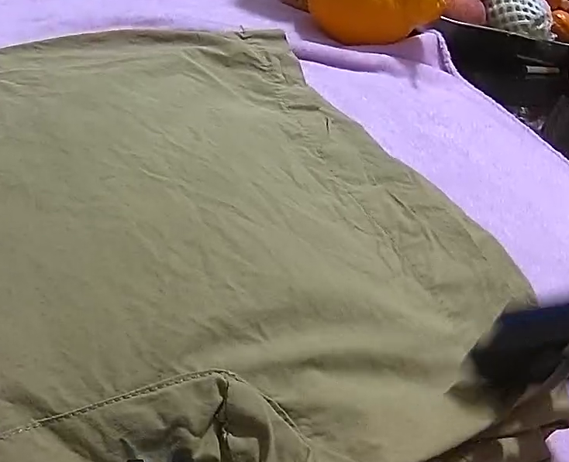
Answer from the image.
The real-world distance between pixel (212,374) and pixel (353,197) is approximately 0.112 m.
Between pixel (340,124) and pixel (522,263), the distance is 0.122 m.
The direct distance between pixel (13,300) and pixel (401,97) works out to 0.336 m.
